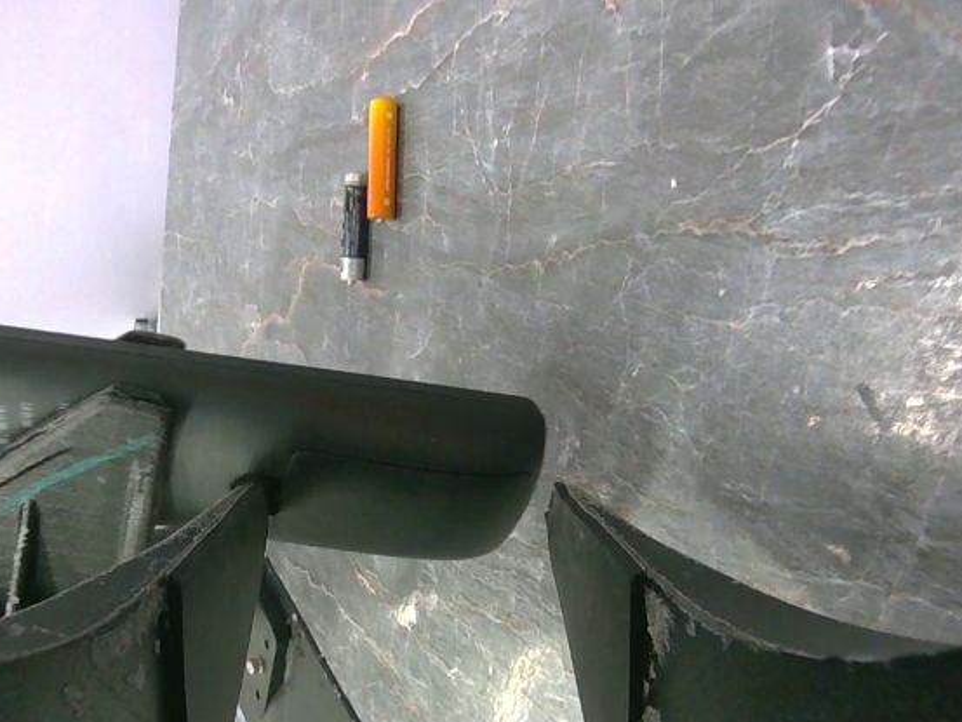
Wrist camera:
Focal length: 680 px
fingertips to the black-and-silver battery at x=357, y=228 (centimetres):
15.4
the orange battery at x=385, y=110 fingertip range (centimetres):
16.2
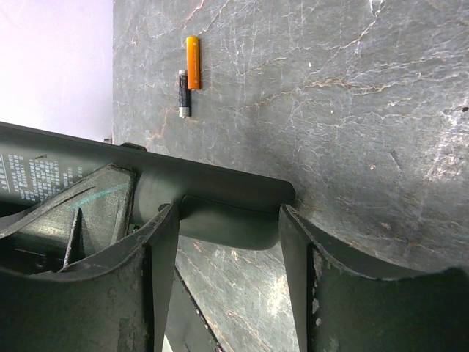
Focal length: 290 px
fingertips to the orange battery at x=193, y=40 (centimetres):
16.1
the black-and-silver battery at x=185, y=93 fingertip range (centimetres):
15.3
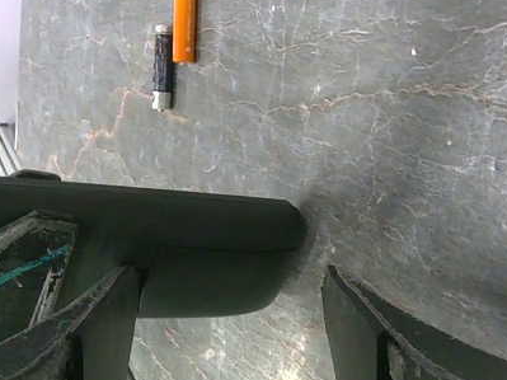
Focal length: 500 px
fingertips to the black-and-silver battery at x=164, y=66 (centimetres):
14.4
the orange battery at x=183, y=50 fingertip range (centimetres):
13.0
